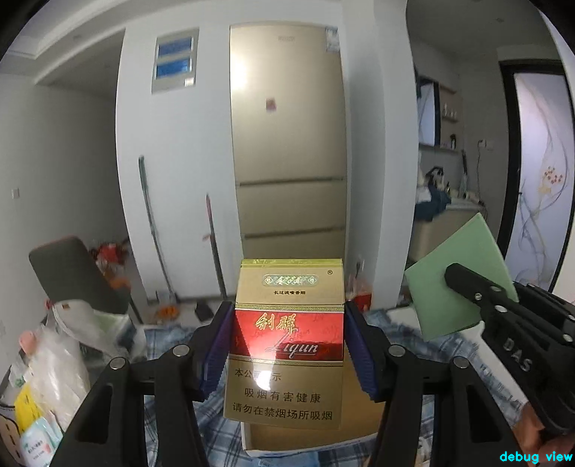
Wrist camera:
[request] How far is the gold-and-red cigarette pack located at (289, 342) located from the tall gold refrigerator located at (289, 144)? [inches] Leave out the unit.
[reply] 38.2
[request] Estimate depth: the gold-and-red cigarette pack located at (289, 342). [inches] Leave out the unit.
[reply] 3.9
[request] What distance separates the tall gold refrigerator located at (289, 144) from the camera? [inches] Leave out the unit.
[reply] 37.8
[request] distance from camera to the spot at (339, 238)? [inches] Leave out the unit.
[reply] 45.0
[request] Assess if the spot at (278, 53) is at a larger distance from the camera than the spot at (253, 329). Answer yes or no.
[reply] yes
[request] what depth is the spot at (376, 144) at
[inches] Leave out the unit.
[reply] 46.9
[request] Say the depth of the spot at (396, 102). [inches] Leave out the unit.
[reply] 40.0
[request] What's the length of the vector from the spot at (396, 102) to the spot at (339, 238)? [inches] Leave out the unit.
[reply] 33.1
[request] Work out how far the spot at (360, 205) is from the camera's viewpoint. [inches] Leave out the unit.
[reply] 58.7
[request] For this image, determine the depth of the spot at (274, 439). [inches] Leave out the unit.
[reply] 8.7
